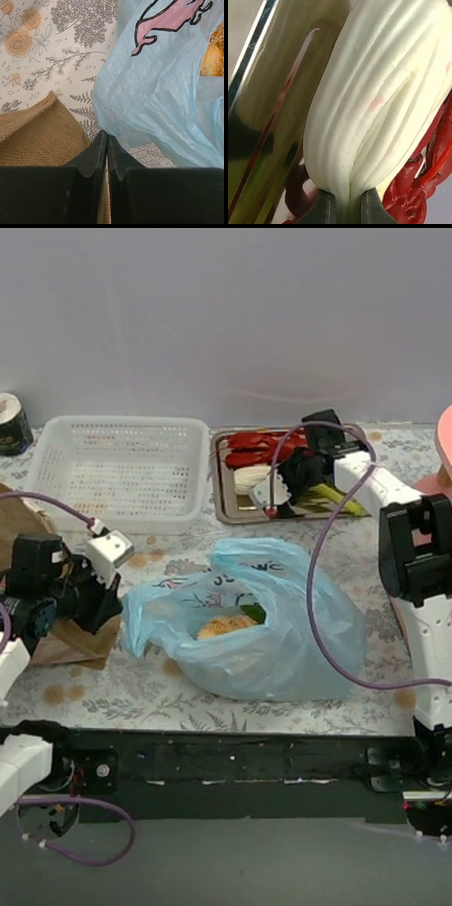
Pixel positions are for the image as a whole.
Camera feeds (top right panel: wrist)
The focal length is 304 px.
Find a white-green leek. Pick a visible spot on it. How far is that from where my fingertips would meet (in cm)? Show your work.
Where the fingertips would meet: pixel (350, 191), depth ~ 14.9 cm
White-green leek: pixel (387, 79), depth ~ 10.5 cm
Ahead = object depth - fingertip depth = 10.5 - 14.9 = -4.4 cm
Right of the fingertips ~ 1.3 cm
Down from the fingertips ~ -4.4 cm
Straight-line distance = sqrt(ahead**2 + right**2 + down**2) = sqrt((-4.4)**2 + 1.3**2 + (-4.4)**2) = 6.4 cm
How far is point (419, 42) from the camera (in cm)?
10.4
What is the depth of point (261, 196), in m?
0.156
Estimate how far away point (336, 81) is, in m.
0.107
